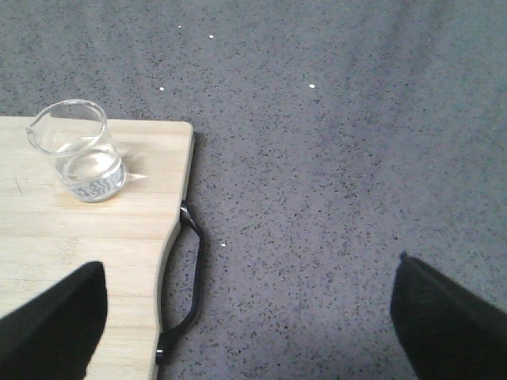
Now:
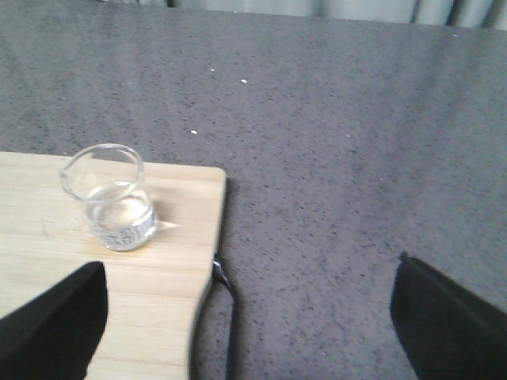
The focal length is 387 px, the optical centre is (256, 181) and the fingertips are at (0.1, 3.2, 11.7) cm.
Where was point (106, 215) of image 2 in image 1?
[75, 169]
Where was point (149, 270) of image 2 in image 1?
[120, 217]
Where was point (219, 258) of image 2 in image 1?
[186, 204]
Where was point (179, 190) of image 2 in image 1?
[148, 144]
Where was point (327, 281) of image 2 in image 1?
[287, 218]
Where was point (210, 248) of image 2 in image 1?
[178, 196]
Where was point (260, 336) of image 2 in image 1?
[225, 268]
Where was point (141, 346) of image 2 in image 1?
[115, 283]
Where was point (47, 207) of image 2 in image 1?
[20, 165]
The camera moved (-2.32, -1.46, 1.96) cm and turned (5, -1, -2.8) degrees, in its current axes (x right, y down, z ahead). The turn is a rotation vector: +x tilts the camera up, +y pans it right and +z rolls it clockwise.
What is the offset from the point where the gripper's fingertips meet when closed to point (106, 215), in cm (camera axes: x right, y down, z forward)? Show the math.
Match in image 1: (75, 169)
Lens distortion: small
Without the rotation = (75, 169) rotated by (-5, 1, 2.8) degrees = (83, 194)
Disparity in x = 83 - 106 = -23 px
Pixels from centre = 83 - 256 = -173 px
Depth = (focal length * move right - pixels from centre * move ahead) / disparity = (387 * (-2.32) - (-173) * 1.96) / (-23) = (-897.84 - (-339.08)) / (-23) = -558.76 / (-23) = 24.3 cm
Right of the camera = (x - centre x) * depth / focal length = (106 - 256) * 24.3 / 387 = -9.4 cm
Down from the camera = (y - centre y) * depth / focal length = (215 - 181) * 24.3 / 387 = 2.1 cm
Offset = (right, down, depth) - fingertips = (-9.4, 2.1, 24.3) - (0.1, 3.2, 11.7) = (-9.5, -1.1, 12.6) cm
Would the fingertips close on that exact spot? no
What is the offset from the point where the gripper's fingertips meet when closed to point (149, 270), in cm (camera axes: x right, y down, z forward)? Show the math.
Match in image 1: (120, 217)
Lens distortion: small
Without the rotation = (120, 217) rotated by (-5, 1, 2.8) degrees = (124, 244)
Disparity in y = 244 - 270 = -26 px
Pixels from centre = 244 - 181 = 63 px
Depth = (focal length * move down - pixels from centre * move ahead) / disparity = (387 * (-1.46) - 63 * 1.96) / (-26) = (-565.02 - 123.48) / (-26) = -688.5 / (-26) = 26.5 cm
Right of the camera = (x - centre x) * depth / focal length = (149 - 256) * 26.5 / 387 = -7.3 cm
Down from the camera = (y - centre y) * depth / focal length = (270 - 181) * 26.5 / 387 = 6.1 cm
Offset = (right, down, depth) - fingertips = (-7.3, 6.1, 26.5) - (0.1, 3.2, 11.7) = (-7.4, 2.9, 14.8) cm
Would the fingertips close on that exact spot? no
